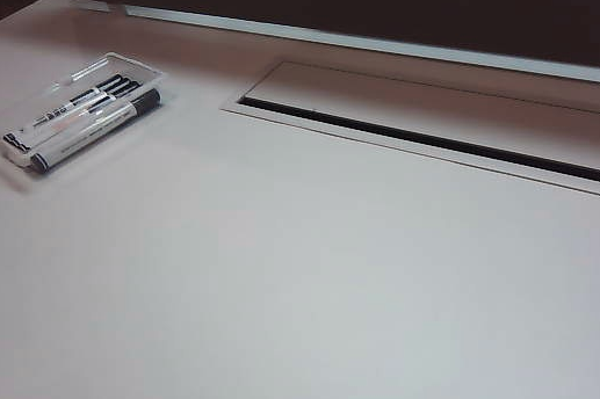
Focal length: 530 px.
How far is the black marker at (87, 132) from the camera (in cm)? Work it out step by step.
Real span ≈ 14.6 cm
Edges: (32, 165), (157, 92)
Span in pixels = √((157 − 32)² + (165 − 92)²) = 145 px
Distance = focal length × real span ÷ span in pixels = 530 × 14.6 ÷ 145 = 53.4 cm
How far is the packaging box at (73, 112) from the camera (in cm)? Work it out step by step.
Real span ≈ 17.7 cm
Edges: (3, 154), (150, 67)
Span in pixels = √((150 − 3)² + (154 − 67)²) = 171 px
Distance = focal length × real span ÷ span in pixels = 530 × 17.7 ÷ 171 = 54.9 cm
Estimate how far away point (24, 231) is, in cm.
45.0
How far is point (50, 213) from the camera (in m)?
0.462
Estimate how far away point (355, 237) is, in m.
0.397
